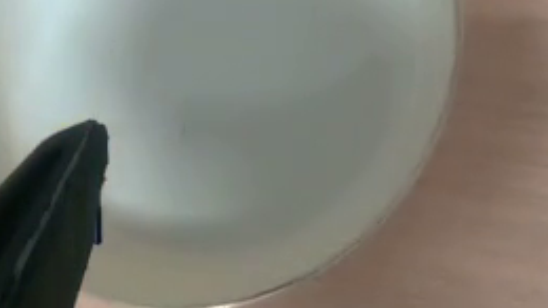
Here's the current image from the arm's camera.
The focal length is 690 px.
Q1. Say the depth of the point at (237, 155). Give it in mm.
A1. Around 195 mm.

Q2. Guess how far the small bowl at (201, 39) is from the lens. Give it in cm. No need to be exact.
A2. Around 21 cm.

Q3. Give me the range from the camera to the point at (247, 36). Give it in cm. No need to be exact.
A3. Around 20 cm.

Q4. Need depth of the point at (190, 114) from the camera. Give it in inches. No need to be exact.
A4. Around 8 in.

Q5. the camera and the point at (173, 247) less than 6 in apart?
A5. No.

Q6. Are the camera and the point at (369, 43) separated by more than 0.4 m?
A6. No.

